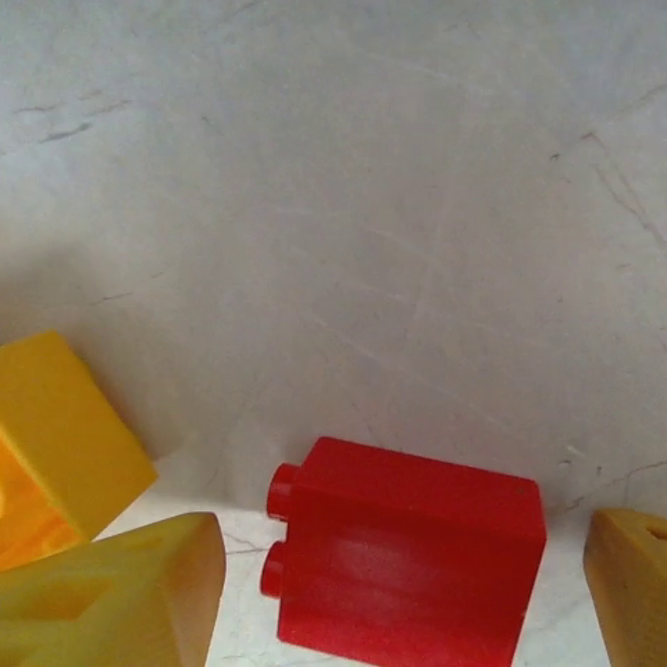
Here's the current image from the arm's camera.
### If a divider is placed between the red lego at 405,557 and the yellow lego at 34,445, on which side of it in the image does the red lego at 405,557 end up, right or left?
right

### Reading the image from right to left, which do you come to first, the red lego at 405,557 or the yellow lego at 34,445?
the red lego

